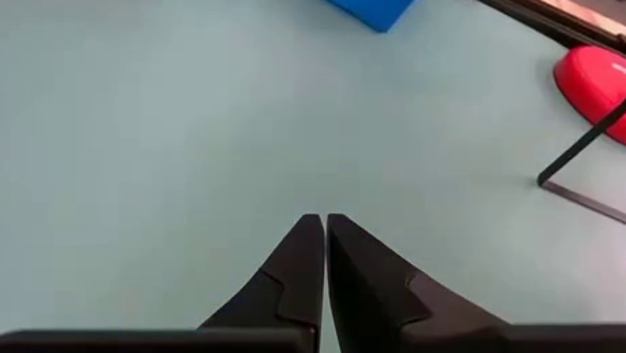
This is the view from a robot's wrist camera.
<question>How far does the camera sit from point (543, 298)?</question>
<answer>~30.7 centimetres</answer>
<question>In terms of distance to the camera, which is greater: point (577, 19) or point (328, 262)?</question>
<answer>point (577, 19)</answer>
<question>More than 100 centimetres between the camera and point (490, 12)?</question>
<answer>nope</answer>
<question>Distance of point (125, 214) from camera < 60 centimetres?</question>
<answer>yep</answer>
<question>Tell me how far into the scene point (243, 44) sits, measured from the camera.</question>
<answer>~36.1 centimetres</answer>
